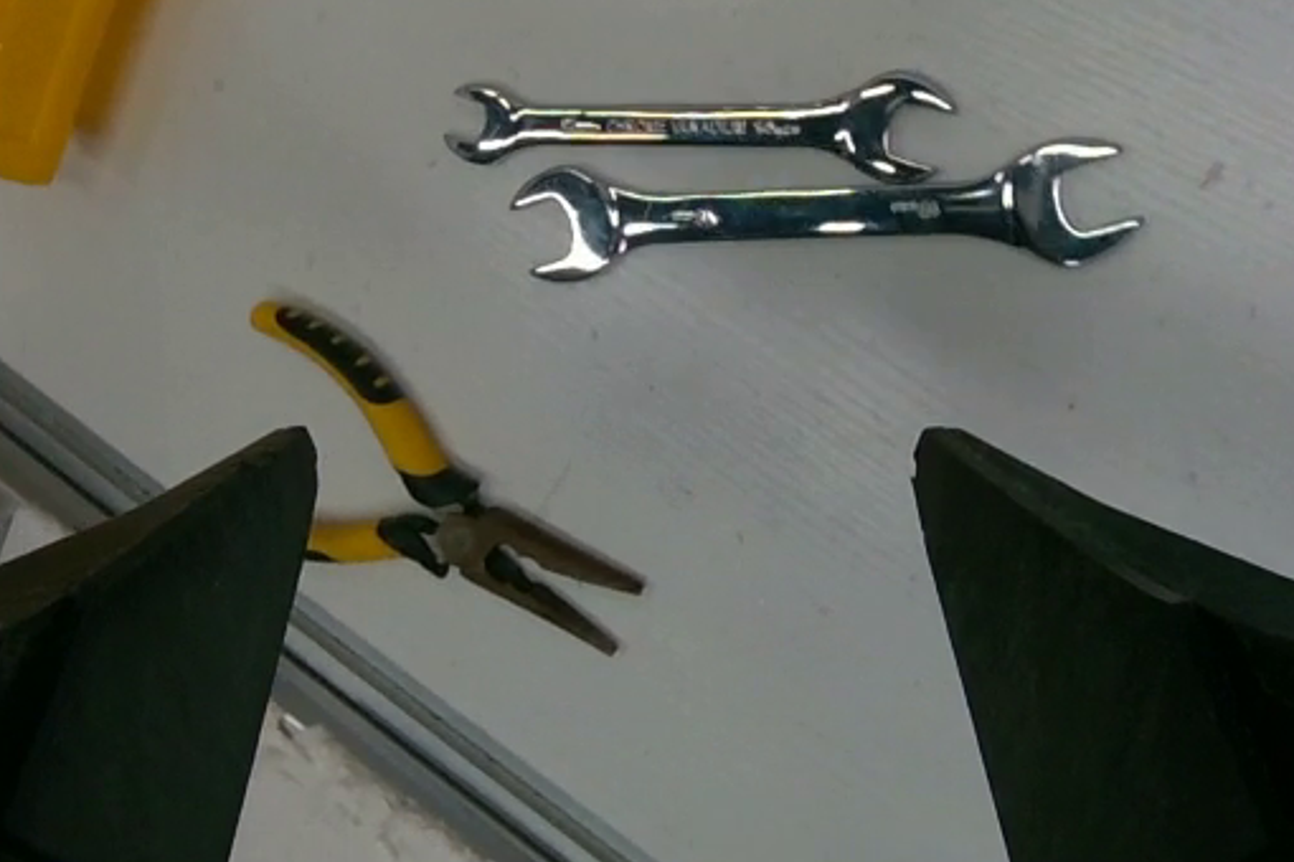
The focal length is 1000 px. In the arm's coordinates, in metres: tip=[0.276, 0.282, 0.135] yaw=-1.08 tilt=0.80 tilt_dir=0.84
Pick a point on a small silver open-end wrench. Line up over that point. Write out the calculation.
Small silver open-end wrench: pixel (851, 125)
Going straight down, the gripper lands at: (787, 331)
Error right in the image ≈ 0.018 m
Error up in the image ≈ 0.057 m
Image right, in the arm's axes = (cos(yaw), sin(yaw)) = (cos(-1.08), sin(-1.08)) = (0.471, -0.882)
Image up, in the arm's axes = (-sin(yaw), cos(yaw)) = (0.882, 0.471)
Move = error right * image right + error up * image up = 0.018 * (0.471, -0.882) + 0.057 * (0.882, 0.471) = (0.059, 0.011) m
Target = tip + move = (0.276, 0.282) + (0.059, 0.011) = (0.335, 0.293) m
Distance to move = sqrt(0.059^2 + 0.011^2) = 0.060 m
Lined up to begin with (within 0.02 m)? 0.060 >= 0.02, so no
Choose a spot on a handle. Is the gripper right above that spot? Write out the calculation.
Handle: pixel (435, 480)
Going straight down, the gripper lands at: (787, 331)
Error right in the image ≈ -0.111 m
Error up in the image ≈ -0.051 m
Image right, in the arm's axes = (cos(yaw), sin(yaw)) = (cos(-1.08), sin(-1.08)) = (0.471, -0.882)
Image up, in the arm's axes = (-sin(yaw), cos(yaw)) = (0.882, 0.471)
Move = error right * image right + error up * image up = -0.111 * (0.471, -0.882) + (-0.051) * (0.882, 0.471) = (-0.097, 0.074) m
Target = tip + move = (0.276, 0.282) + (-0.097, 0.074) = (0.179, 0.356) m
Distance to move = sqrt((-0.097)^2 + 0.074^2) = 0.122 m
Lined up (within 0.02 m)? 0.122 >= 0.02, so no
